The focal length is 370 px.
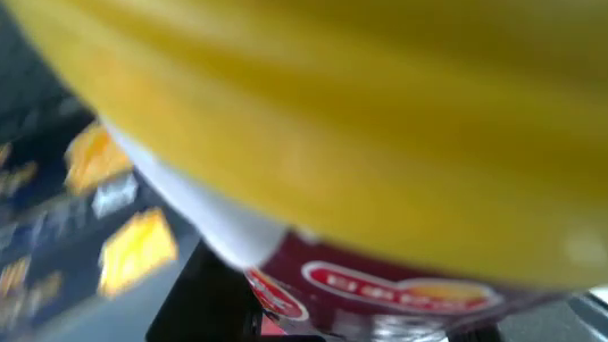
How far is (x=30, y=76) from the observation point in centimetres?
37.8

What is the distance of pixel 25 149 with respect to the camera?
37.9 centimetres

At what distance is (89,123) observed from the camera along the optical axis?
15.96 inches

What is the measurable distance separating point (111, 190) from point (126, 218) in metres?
0.026

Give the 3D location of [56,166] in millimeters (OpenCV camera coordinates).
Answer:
(-266, -5, 410)

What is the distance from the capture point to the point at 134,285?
369mm

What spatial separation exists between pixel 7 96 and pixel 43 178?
8.9cm

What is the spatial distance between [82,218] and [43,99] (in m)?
0.183

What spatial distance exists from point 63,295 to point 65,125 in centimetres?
17.3

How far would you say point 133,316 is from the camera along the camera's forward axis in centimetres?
34.9

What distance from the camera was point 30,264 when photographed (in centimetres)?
28.1

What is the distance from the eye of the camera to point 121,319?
13.64 inches

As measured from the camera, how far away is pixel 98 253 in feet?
1.042

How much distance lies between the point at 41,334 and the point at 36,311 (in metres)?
0.038

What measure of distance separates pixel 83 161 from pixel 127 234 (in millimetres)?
155

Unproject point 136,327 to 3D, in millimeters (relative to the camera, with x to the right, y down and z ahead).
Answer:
(-152, 143, 342)

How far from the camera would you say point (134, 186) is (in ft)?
1.042

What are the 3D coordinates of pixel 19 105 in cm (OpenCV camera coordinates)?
(-28.8, -6.7, 38.8)
